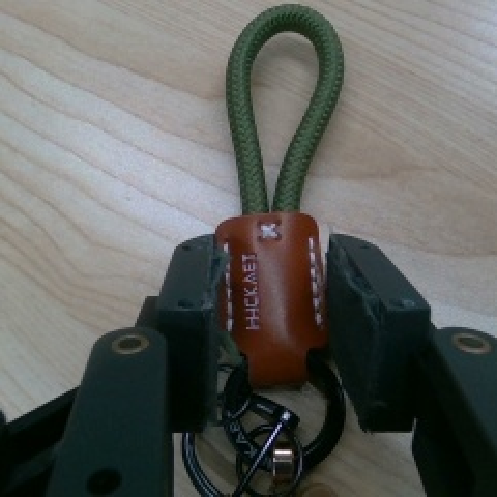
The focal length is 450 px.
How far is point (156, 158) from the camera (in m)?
0.13
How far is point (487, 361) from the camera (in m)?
0.07
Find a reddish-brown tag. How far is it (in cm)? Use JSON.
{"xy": [272, 313], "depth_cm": 8.7}
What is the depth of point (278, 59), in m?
0.14
